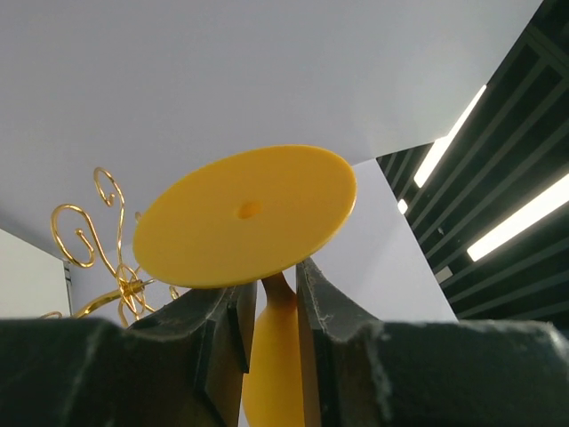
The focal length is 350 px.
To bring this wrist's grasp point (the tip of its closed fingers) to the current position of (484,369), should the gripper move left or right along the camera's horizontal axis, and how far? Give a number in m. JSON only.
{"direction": "right", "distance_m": 0.022}

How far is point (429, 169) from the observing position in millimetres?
2755

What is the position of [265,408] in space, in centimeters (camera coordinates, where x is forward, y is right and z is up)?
(12.7, -0.8, -7.0)

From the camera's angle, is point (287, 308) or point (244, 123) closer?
point (287, 308)

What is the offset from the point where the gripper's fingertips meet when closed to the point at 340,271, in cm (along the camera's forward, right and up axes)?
(81.0, 14.7, -13.5)

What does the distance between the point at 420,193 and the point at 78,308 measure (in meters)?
2.735

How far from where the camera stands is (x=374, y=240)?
998 mm

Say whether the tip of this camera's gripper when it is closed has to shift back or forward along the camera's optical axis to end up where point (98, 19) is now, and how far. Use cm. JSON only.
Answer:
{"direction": "forward", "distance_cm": 31.7}

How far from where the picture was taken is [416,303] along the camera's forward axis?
940 millimetres

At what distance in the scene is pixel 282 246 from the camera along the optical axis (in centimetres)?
10.0

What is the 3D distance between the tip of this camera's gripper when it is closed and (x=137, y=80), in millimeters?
539

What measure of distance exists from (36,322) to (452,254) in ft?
10.475

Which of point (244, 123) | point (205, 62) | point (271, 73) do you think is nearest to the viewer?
point (205, 62)

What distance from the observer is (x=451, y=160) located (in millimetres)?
2537

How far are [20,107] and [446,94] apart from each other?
92.2 centimetres

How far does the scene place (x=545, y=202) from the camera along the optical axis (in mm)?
1901

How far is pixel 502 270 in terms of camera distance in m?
2.430

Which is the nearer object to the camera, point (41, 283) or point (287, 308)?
point (287, 308)

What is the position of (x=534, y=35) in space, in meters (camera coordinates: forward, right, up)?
(1.665, 1.192, 0.878)

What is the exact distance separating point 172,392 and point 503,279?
2.898 metres

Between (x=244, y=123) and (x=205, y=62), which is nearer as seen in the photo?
(x=205, y=62)

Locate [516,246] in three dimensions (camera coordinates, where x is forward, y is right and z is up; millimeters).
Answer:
(2253, 1490, -196)

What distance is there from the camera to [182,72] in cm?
58.2

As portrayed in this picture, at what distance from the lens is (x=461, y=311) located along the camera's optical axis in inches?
123.27

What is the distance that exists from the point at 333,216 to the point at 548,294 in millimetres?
2661

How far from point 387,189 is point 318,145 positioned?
28.5cm

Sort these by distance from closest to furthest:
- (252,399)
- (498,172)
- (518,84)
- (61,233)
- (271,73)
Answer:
1. (252,399)
2. (271,73)
3. (61,233)
4. (518,84)
5. (498,172)
